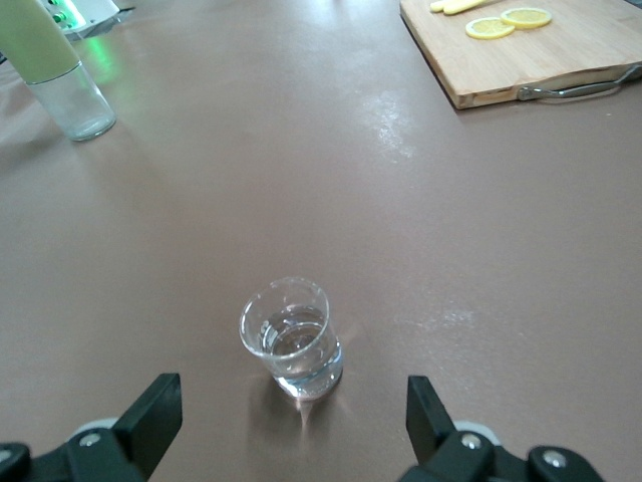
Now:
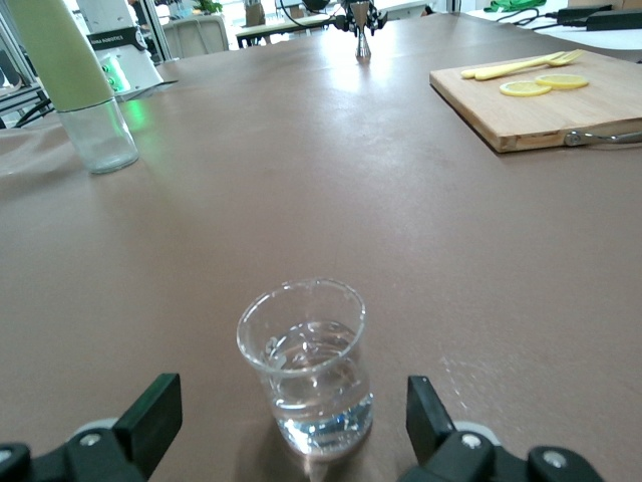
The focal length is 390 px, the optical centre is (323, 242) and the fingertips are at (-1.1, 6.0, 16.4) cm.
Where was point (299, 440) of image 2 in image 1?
[291, 389]
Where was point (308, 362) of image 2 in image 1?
[292, 332]
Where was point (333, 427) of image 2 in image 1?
[315, 379]
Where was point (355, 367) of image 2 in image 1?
[329, 336]
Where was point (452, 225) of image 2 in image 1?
[412, 193]
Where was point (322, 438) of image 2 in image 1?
[308, 386]
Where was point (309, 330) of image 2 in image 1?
[291, 312]
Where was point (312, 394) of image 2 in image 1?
[298, 359]
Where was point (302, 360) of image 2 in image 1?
[288, 332]
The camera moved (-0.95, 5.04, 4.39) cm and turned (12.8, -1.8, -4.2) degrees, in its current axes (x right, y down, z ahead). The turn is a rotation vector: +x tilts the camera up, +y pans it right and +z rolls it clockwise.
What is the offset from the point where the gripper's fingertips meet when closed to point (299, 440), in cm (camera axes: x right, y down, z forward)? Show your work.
Same point in image 1: (291, 389)
Lens distortion: small
Without the rotation = (291, 389) rotated by (-12.8, 1.8, 4.2) degrees = (285, 496)
Disparity in y = 496 - 440 = 56 px
Pixels from centre = 496 - 242 = 254 px
Depth = (focal length * move down - pixels from centre * move ahead) / disparity = (390 * 5.04 - 254 * 4.39) / 56 = (1965.6 - 1115.06) / 56 = 850.54 / 56 = 15.2 cm
Right of the camera = (x - centre x) * depth / focal length = (299 - 323) * 15.2 / 390 = -0.9 cm
Down from the camera = (y - centre y) * depth / focal length = (440 - 242) * 15.2 / 390 = 7.7 cm
From the fingertips = (right, down, depth) - fingertips = (-0.9, 7.7, 15.2) - (-1.1, 6.0, 16.4) = (0.2, 1.7, -1.2) cm
Is that point where the fingertips would close? maybe
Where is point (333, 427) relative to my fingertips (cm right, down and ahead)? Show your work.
Same point in image 1: (315, 379)
Lens distortion: small
Without the rotation = (315, 379) rotated by (-12.8, 1.8, 4.2) degrees = (312, 486)
Disparity in y = 486 - 427 = 59 px
Pixels from centre = 486 - 242 = 244 px
Depth = (focal length * move down - pixels from centre * move ahead) / disparity = (390 * 5.04 - 244 * 4.39) / 59 = (1965.6 - 1071.16) / 59 = 894.44 / 59 = 15.2 cm
Right of the camera = (x - centre x) * depth / focal length = (333 - 323) * 15.2 / 390 = 0.4 cm
Down from the camera = (y - centre y) * depth / focal length = (427 - 242) * 15.2 / 390 = 7.2 cm
From the fingertips = (right, down, depth) - fingertips = (0.4, 7.2, 15.2) - (-1.1, 6.0, 16.4) = (1.5, 1.2, -1.2) cm
Is that point where the fingertips would close? maybe
